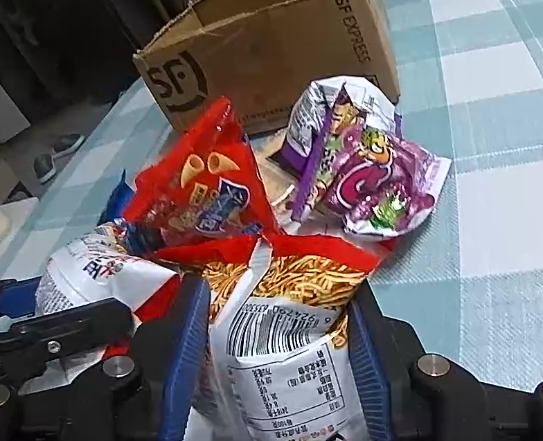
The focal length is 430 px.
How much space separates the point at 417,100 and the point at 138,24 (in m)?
2.069

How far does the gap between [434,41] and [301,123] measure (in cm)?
19.1

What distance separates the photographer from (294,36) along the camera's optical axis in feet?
0.903

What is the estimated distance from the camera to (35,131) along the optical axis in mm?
2646

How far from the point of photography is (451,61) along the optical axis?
31.3cm

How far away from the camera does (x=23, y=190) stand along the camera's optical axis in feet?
5.839

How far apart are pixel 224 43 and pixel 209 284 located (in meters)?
0.229

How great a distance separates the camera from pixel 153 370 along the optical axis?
8.1cm

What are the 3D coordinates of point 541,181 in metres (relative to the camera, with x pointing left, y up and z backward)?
(-0.148, 0.018, -0.199)

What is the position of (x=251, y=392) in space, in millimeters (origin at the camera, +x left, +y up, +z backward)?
(5, -42, -98)

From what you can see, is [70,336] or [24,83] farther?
[24,83]

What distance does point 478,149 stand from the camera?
0.238 m

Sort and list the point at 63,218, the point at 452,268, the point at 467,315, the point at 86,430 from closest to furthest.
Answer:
the point at 86,430 < the point at 467,315 < the point at 452,268 < the point at 63,218

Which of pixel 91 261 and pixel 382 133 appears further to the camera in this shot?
pixel 382 133

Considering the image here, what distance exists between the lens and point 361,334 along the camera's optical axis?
0.094 metres

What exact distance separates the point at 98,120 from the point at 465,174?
2218 millimetres

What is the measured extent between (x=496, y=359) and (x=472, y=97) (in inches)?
7.62

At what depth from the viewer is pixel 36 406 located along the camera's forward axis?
6.9 cm

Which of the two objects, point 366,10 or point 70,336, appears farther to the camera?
point 366,10

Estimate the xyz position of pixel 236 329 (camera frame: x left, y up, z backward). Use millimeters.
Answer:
(9, -27, -102)

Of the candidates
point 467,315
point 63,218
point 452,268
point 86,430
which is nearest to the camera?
point 86,430

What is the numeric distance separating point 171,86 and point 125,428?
1.034 ft

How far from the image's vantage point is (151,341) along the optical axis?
9.0 cm
